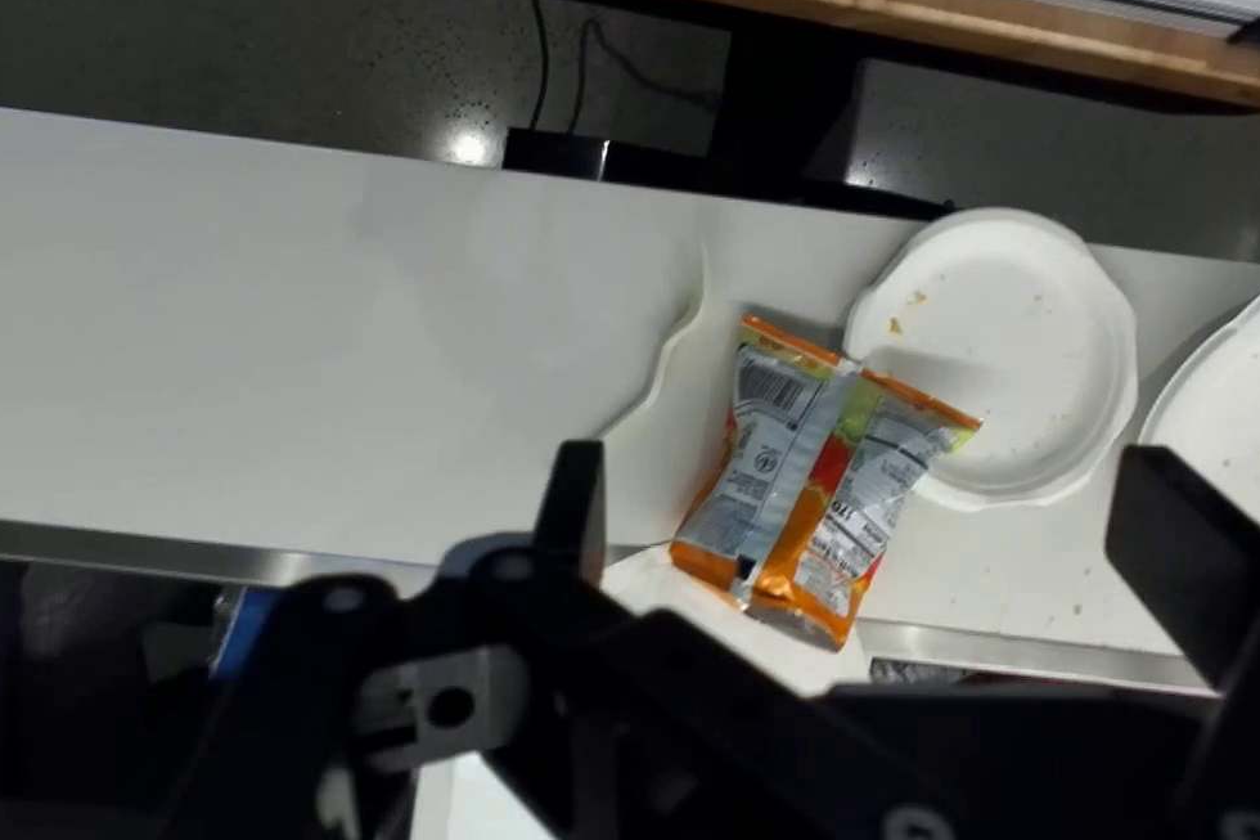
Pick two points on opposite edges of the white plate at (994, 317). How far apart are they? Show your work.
True size ≈ 14.9 cm
Opposite edges: (934, 224), (1071, 492)
Apparent size = √((1071 - 934)² + (492 - 224)²) = 301 px
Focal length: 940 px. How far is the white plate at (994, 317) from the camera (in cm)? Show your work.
Depth = focal length × true size / apparent size = 940 × 14.9 / 301 = 46.5 cm
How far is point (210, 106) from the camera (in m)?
1.315
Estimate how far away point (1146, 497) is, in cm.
14.8
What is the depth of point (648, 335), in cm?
47.7
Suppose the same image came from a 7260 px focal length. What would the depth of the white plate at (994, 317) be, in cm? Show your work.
Depth = focal length × true size / apparent size = 7260 × 14.9 / 301 = 359.4 cm
